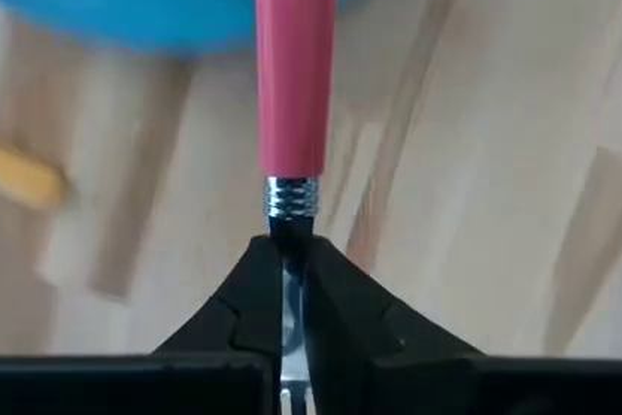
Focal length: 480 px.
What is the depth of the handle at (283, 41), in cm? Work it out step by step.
Actual span ≈ 1.4 cm
Edge pixels: (257, 41), (333, 41)
Span in the image = 333 − 257 = 76 px
Depth = focal length × actual span / span in the image = 480 × 1.4 / 76 = 8.8 cm
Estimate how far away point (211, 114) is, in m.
0.220
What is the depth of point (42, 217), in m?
0.223
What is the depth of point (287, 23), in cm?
8.4
